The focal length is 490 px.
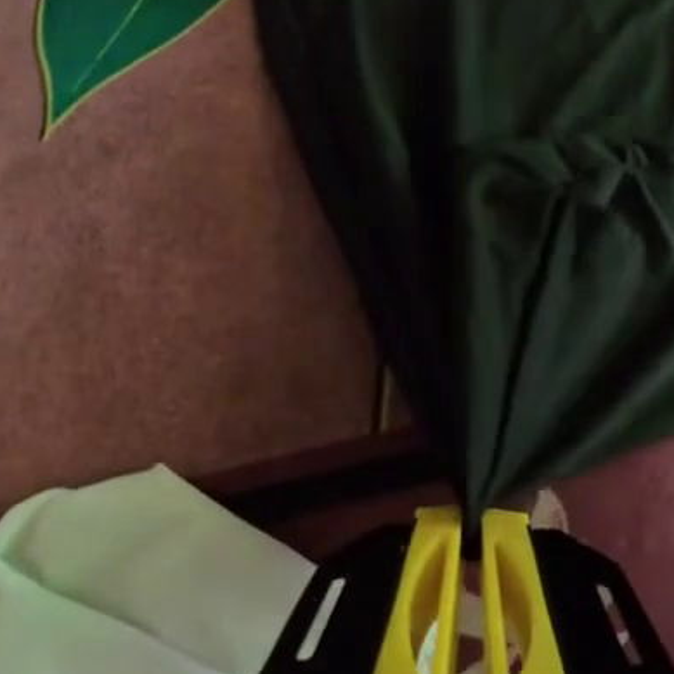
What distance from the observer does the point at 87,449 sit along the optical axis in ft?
0.637

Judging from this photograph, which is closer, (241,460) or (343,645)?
(343,645)

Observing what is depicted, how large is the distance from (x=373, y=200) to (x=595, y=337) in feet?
0.368

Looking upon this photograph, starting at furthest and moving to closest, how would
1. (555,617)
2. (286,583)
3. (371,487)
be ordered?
(371,487) > (286,583) > (555,617)

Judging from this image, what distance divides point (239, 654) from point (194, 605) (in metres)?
0.024

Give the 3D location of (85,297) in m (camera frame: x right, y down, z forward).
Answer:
(-0.108, -0.023, 0.208)

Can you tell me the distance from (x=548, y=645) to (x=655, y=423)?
0.549 ft

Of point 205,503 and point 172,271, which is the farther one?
point 172,271

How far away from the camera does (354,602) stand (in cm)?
8.5

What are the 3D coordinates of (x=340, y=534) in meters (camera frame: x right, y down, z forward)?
(-0.001, 0.077, 0.186)

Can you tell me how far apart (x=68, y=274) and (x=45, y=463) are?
79mm

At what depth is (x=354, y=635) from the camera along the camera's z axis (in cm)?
7.7

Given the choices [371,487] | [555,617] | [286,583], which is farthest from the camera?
[371,487]

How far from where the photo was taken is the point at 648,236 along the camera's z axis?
0.720 ft

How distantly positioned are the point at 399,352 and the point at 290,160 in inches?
3.91

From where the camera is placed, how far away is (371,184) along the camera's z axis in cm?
20.9

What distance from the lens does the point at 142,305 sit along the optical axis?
0.206m

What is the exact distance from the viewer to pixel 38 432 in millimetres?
196

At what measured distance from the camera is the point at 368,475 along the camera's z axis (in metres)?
0.191

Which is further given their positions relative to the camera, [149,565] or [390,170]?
[390,170]

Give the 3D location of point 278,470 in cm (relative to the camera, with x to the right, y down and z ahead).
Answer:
(-2.4, 5.1, 19.1)

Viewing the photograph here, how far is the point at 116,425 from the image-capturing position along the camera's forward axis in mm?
196

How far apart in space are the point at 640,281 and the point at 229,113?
0.206 metres
